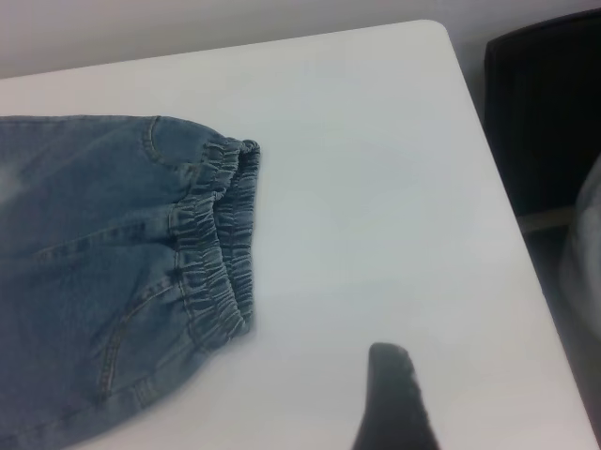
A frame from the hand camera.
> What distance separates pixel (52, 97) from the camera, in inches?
25.6
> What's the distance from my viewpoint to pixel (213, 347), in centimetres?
46.4
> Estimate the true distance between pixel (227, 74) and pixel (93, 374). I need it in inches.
13.8
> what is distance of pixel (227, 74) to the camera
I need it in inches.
25.1
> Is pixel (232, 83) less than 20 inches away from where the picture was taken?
No
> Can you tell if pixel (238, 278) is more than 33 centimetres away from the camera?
Yes
